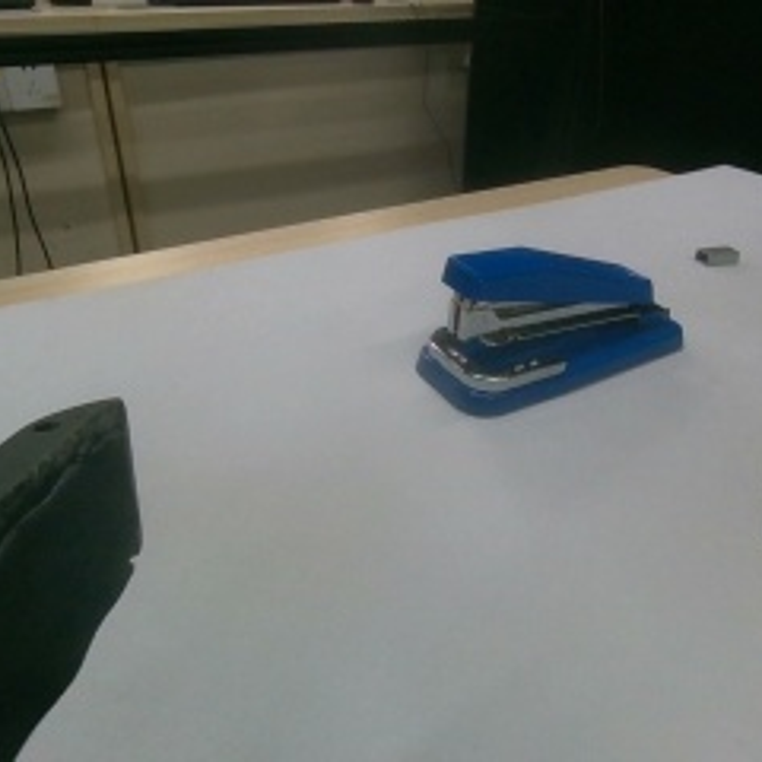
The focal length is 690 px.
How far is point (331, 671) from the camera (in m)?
0.190
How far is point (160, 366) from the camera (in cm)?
32.8
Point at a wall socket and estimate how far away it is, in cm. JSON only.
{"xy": [26, 90], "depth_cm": 124.3}
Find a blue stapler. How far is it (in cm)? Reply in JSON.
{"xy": [560, 322], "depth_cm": 31.7}
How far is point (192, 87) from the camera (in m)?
1.425
